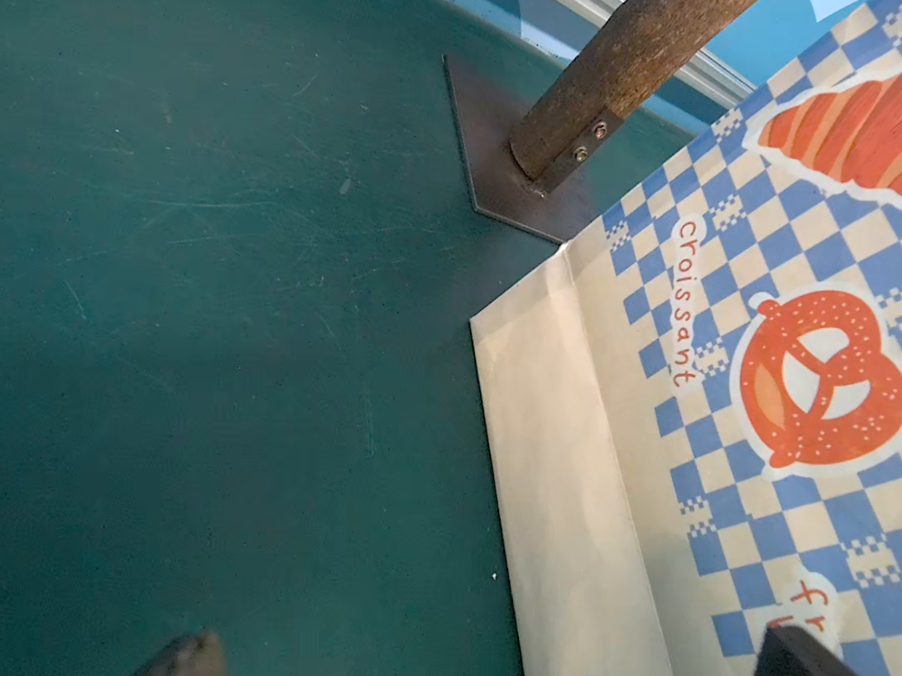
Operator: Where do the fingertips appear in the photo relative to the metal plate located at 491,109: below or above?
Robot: below
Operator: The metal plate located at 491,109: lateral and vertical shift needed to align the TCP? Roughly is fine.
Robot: left by 0 in; up by 1 in
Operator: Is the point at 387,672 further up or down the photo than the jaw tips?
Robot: down
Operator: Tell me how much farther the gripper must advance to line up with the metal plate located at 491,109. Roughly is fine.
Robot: approx. 15 in
